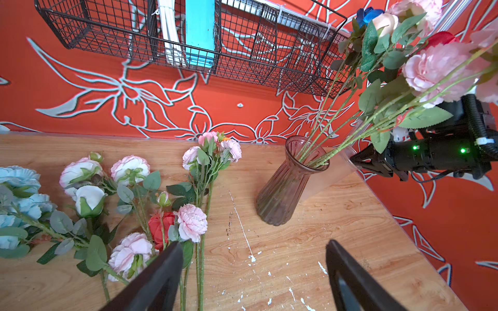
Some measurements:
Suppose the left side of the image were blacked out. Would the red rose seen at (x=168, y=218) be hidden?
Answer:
yes
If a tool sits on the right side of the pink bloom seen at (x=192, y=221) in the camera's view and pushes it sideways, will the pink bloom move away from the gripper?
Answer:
yes
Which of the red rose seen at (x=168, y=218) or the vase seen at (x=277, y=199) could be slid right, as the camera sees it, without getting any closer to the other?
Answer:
the vase
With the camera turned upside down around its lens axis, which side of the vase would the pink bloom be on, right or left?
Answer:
right
